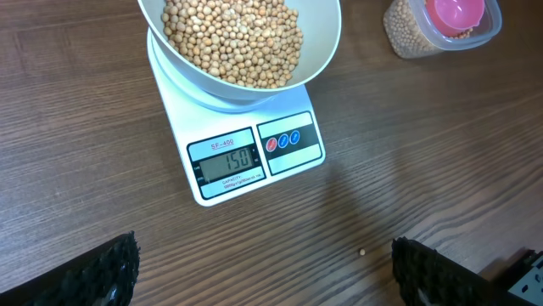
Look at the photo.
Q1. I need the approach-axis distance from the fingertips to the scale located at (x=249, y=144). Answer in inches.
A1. 7.2 in.

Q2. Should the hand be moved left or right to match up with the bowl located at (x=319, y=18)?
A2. Right.

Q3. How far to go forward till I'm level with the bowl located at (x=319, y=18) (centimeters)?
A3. 22.1 cm.

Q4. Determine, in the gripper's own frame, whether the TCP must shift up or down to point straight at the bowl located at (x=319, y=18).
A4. Up.

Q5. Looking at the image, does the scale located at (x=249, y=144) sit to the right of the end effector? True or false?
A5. False.

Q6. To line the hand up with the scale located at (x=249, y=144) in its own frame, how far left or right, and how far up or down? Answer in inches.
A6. Left: 0.9 in and down: 1.6 in.

